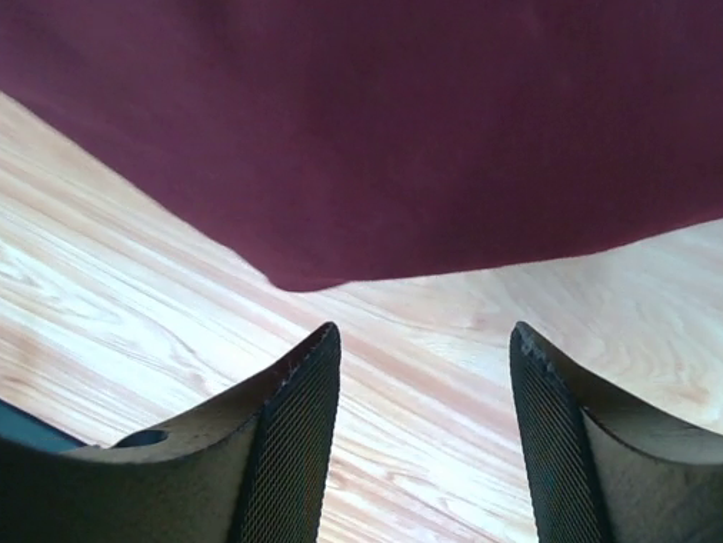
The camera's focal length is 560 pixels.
Operator: To grab the maroon cloth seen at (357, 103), do I steer left or right?
a) right
b) left
Robot: b)
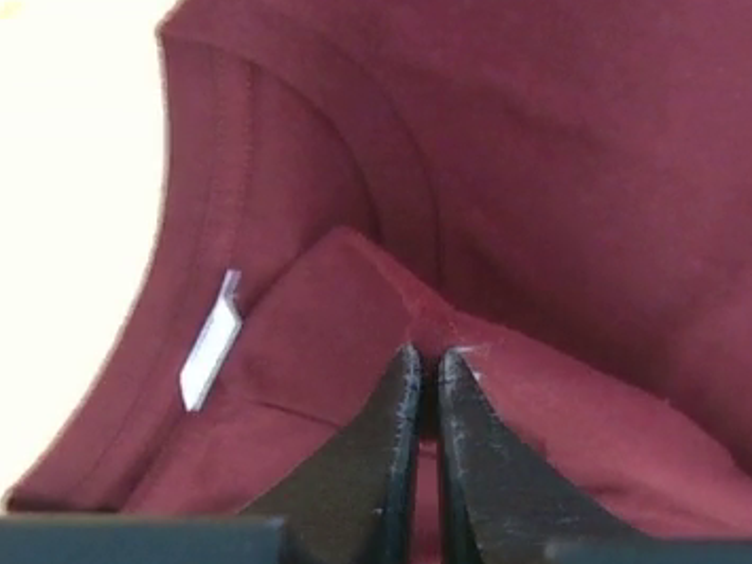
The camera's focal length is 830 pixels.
Operator: To grab the maroon cloth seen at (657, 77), do I steer left or right?
a) left
b) right
Robot: b)
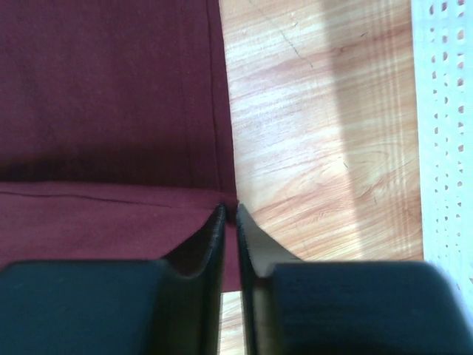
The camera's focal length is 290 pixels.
Operator: To grab the maroon cloth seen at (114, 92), do I steer left or right?
a) right
b) left
Robot: b)
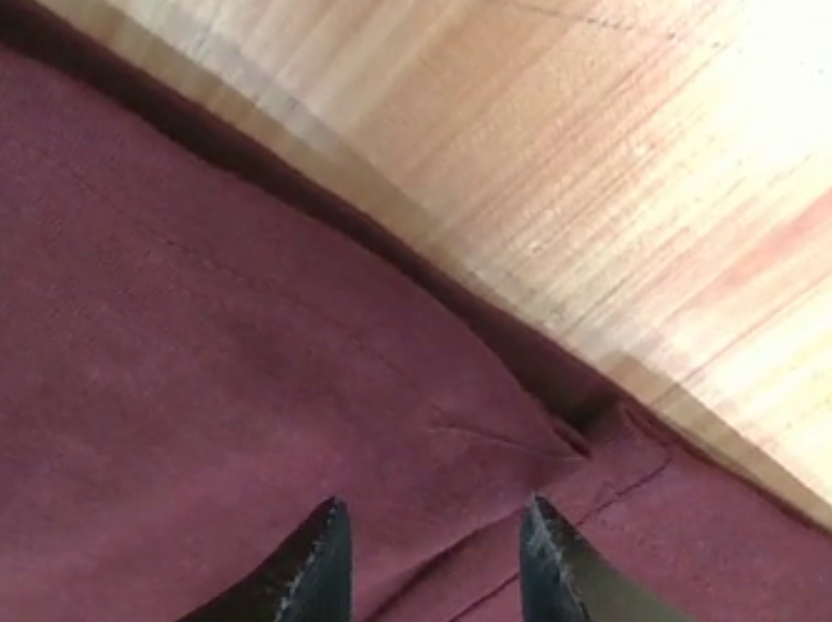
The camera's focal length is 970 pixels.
Operator: To grab the maroon cloth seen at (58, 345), do I steer left or right?
a) right
b) left
Robot: b)
